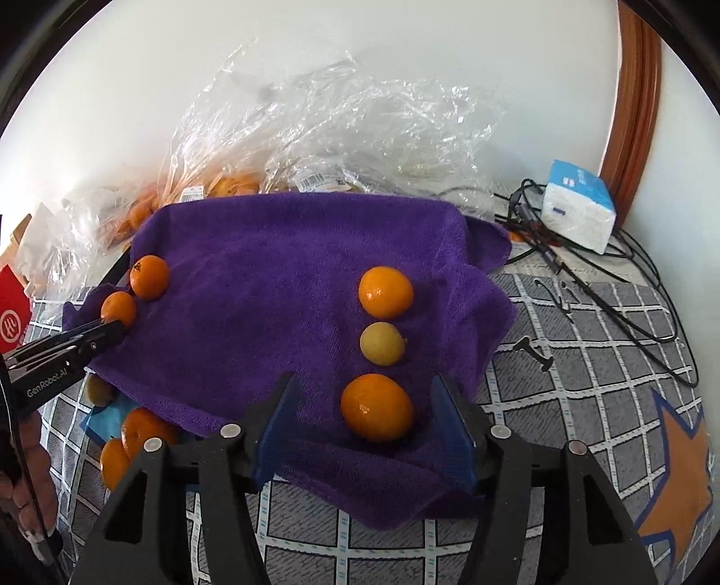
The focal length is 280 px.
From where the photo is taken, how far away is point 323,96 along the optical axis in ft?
0.848

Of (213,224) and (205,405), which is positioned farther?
(213,224)

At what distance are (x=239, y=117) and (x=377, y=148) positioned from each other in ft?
0.611

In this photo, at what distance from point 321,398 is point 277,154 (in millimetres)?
292

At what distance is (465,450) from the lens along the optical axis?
0.228ft

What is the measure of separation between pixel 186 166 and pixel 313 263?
27.1 centimetres

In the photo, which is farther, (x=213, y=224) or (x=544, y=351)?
(x=213, y=224)

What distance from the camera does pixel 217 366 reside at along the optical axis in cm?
16.1

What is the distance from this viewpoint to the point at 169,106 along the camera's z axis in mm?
262

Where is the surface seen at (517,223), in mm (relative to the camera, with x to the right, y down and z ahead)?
(165, -90, 259)

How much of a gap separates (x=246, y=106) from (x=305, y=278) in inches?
10.04

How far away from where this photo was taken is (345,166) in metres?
0.252

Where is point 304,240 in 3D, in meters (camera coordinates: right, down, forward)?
(-0.055, -0.059, 0.239)

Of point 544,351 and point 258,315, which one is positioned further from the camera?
point 258,315

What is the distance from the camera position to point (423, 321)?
0.176 metres

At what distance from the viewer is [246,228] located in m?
0.252

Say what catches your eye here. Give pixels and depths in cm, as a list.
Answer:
- purple terry towel (278,269): 21.6 cm
- glossy orange mandarin (376,407): 11.9 cm
- small yellow-green round fruit (383,343): 14.9 cm

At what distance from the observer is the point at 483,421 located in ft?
0.257
